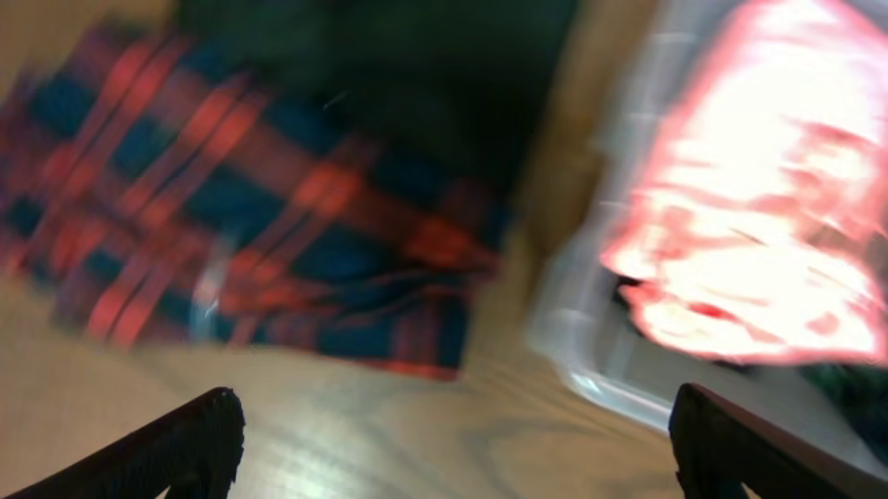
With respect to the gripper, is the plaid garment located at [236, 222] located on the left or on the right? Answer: Left.
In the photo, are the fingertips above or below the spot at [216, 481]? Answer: Above.
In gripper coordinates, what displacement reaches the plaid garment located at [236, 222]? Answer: 0.132 m left, 0.036 m down and 0.191 m forward.
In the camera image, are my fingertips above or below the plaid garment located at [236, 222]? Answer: Below.
